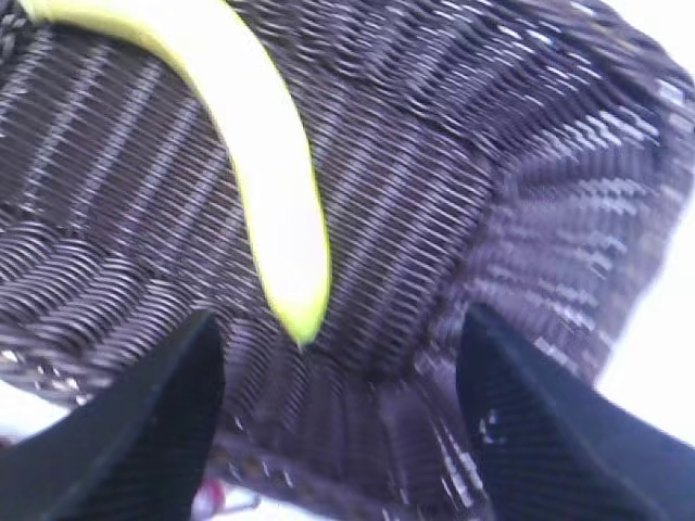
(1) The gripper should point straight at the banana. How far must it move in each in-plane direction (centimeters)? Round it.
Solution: left: 6, then up: 6
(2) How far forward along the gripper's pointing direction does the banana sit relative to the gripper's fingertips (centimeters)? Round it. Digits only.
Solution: 16
